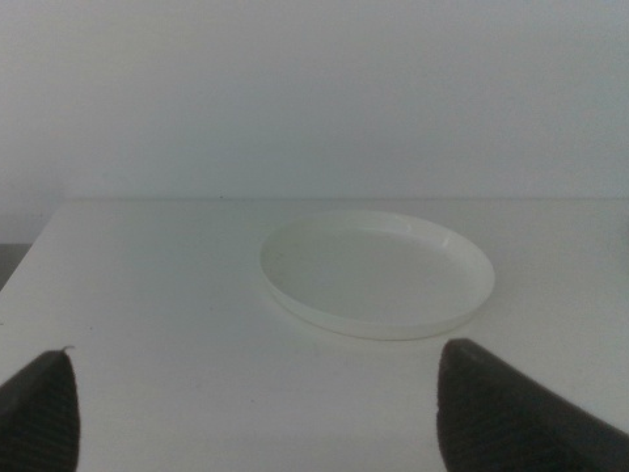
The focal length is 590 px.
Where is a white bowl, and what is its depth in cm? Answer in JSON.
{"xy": [378, 273], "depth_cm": 48.9}
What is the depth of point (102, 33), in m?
0.563
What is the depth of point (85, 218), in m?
0.598
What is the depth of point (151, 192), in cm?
64.2
